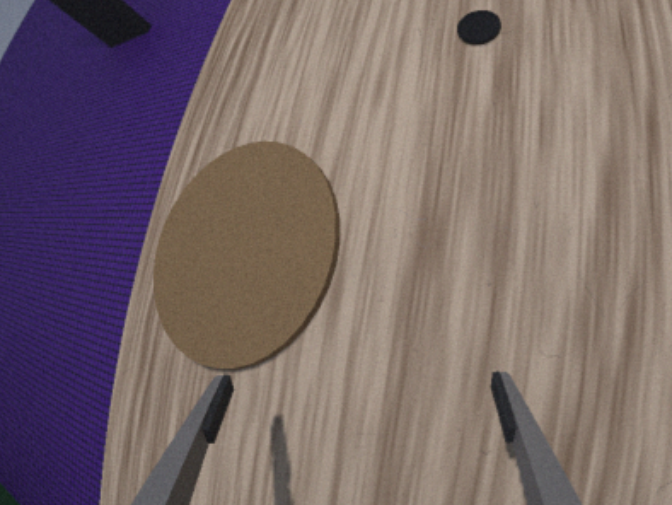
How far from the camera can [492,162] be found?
161 millimetres

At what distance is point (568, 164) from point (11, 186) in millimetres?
2801

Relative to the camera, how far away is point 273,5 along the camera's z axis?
25.1 centimetres

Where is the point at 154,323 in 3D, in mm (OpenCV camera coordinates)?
(-89, 34, 219)

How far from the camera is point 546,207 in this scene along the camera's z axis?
147mm

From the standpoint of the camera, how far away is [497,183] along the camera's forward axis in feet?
0.52

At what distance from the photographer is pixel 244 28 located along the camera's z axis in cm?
25.7

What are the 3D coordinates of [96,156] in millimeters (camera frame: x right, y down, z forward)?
(-984, -379, 1754)

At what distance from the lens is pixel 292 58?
0.23m

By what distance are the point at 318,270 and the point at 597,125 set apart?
0.378 feet

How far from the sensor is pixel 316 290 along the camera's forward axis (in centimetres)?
17.5

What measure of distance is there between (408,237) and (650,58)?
11.7 cm

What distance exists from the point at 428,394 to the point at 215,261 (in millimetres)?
108

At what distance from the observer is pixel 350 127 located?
196mm
